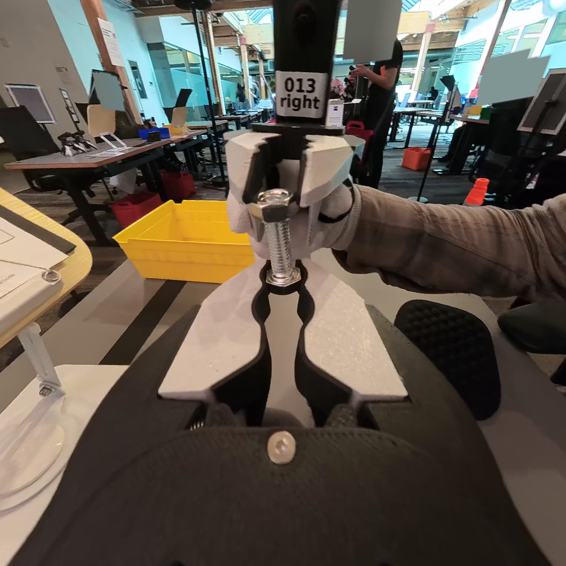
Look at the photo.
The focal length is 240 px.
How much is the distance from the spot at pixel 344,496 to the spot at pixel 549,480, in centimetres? Approx. 34.4 centimetres.
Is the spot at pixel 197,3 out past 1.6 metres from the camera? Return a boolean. True
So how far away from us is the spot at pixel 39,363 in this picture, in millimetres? Approx. 271 millimetres.
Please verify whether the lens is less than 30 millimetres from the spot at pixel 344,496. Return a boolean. False
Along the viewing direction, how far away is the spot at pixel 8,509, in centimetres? Approx. 22.3 centimetres.
